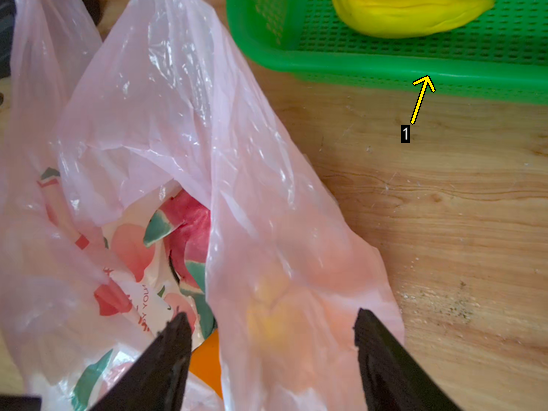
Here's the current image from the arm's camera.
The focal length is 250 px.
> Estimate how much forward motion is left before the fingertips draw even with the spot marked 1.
0.132 m
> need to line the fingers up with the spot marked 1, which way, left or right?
right
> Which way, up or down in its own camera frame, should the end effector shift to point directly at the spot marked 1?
up
